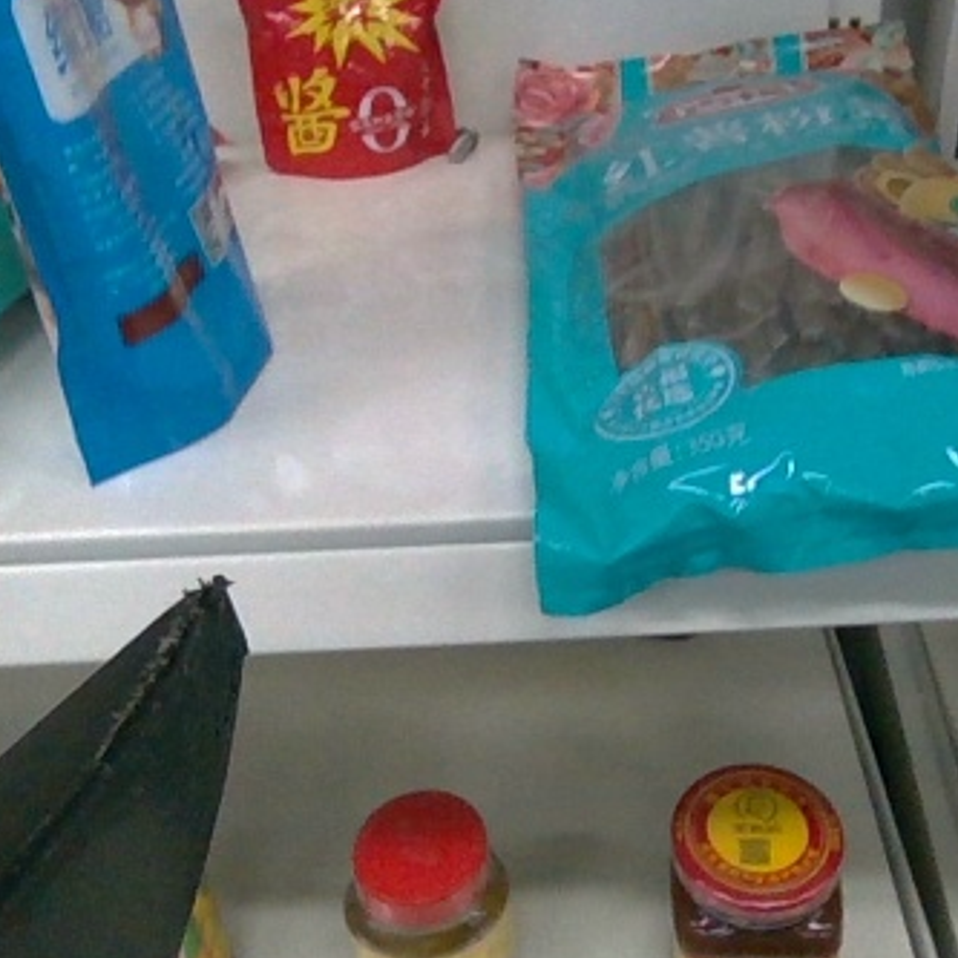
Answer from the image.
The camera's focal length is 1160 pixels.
Measured only along the gripper's pointing direction, how far away from the fingertips is the teal noodle packet located at column 812, row 355? I need it in millimeters. Roughly is fine.

200 mm.

What direction, left or right, puts the gripper in line with the teal noodle packet located at column 812, row 355?

Right.

